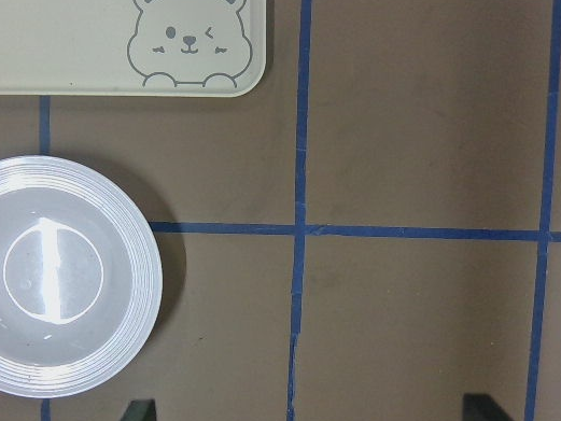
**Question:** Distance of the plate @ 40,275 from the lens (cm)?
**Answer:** ~47.7 centimetres.

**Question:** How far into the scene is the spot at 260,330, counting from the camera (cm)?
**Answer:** ~49.3 centimetres.

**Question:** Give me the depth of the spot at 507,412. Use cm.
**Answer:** ~50.6 centimetres.

